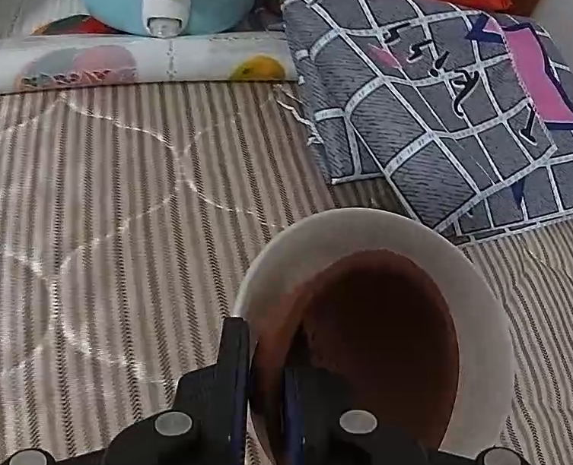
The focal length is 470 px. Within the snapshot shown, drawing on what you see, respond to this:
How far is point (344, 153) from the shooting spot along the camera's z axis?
27.6cm

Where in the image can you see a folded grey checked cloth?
(444,112)

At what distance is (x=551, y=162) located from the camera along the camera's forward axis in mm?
328

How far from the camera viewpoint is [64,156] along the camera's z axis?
0.813ft

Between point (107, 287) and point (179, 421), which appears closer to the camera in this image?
point (179, 421)

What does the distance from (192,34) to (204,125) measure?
0.258 ft

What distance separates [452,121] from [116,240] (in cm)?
22.0

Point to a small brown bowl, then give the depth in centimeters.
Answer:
(383, 355), 13.9 centimeters

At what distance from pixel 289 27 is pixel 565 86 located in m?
0.248

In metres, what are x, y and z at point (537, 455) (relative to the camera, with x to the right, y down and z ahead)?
(0.147, 0.130, 0.221)

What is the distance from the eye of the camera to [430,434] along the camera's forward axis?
5.11 inches

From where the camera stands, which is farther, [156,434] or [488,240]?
[488,240]

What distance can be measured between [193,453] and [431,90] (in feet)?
0.923

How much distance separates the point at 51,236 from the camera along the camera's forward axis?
220mm

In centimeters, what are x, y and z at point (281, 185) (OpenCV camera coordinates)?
(-0.3, -2.8, 27.6)

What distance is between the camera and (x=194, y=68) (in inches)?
11.28

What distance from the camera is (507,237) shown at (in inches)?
12.08

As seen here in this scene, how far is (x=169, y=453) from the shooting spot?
0.071m
